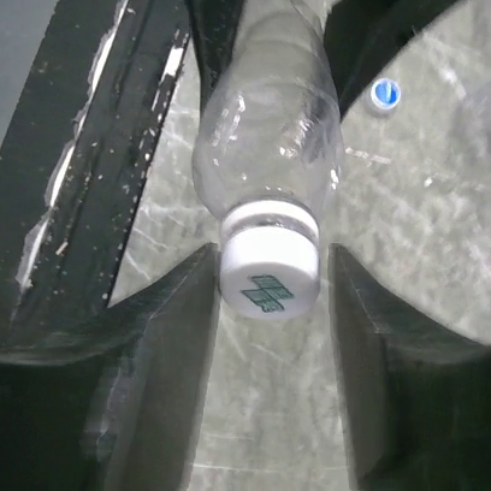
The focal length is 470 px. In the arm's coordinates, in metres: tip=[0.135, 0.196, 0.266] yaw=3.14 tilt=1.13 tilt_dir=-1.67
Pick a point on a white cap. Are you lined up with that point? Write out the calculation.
White cap: pixel (271, 262)
Where the gripper would land if it went straight down: (272, 258)
Error right in the picture ≈ -0.003 m
Error up in the picture ≈ -0.003 m
Picture right, in the arm's axes = (cos(yaw), sin(yaw)) = (cos(3.14), sin(3.14)) = (-1.000, 0.002)
Picture up, in the arm's axes = (-sin(yaw), cos(yaw)) = (-0.002, -1.000)
Move = error right × picture right + error up × picture up = -0.003 × (-1.000, 0.002) + (-0.003) × (-0.002, -1.000) = (0.003, 0.003) m
Goal = tip + move = (0.135, 0.196) + (0.003, 0.003) = (0.138, 0.199) m
Distance to move = √(0.003² + 0.003²) = 0.004 m
Lined up (within 0.02 m)? 0.004 < 0.02, so yes
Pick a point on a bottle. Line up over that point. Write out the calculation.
Bottle: pixel (268, 145)
Where the gripper would land if it went straight down: (272, 258)
Error right in the picture ≈ -0.002 m
Error up in the picture ≈ 0.036 m
Picture right, in the arm's axes = (cos(yaw), sin(yaw)) = (cos(3.14), sin(3.14)) = (-1.000, 0.002)
Picture up, in the arm's axes = (-sin(yaw), cos(yaw)) = (-0.002, -1.000)
Move = error right × picture right + error up × picture up = -0.002 × (-1.000, 0.002) + 0.036 × (-0.002, -1.000) = (0.002, -0.036) m
Goal = tip + move = (0.135, 0.196) + (0.002, -0.036) = (0.137, 0.160) m
Distance to move = √(0.002² + (-0.036)²) = 0.036 m
Already lined up (within 0.02 m)? 0.036 ≥ 0.02, so no
